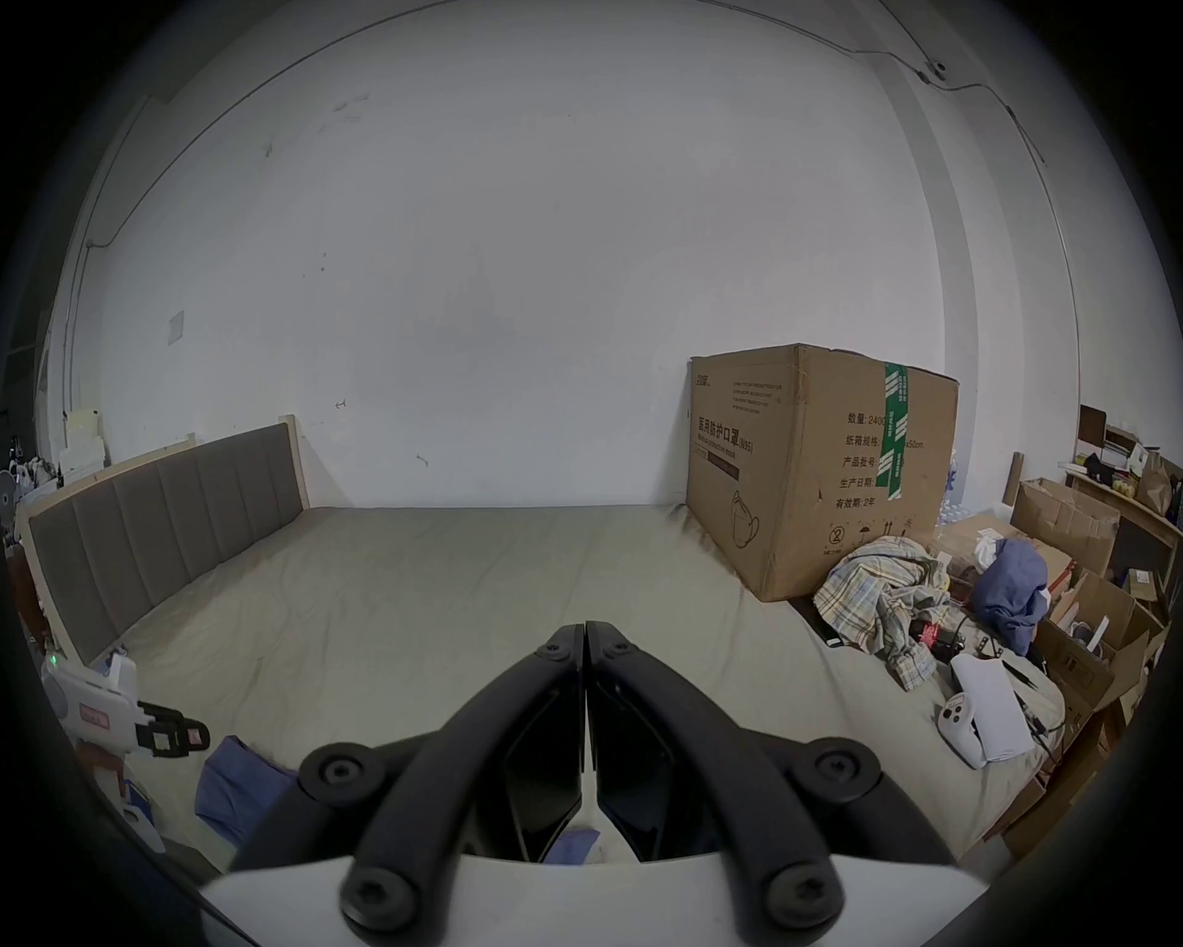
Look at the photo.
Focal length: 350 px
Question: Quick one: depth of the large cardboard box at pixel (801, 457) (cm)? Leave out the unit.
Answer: 54.5

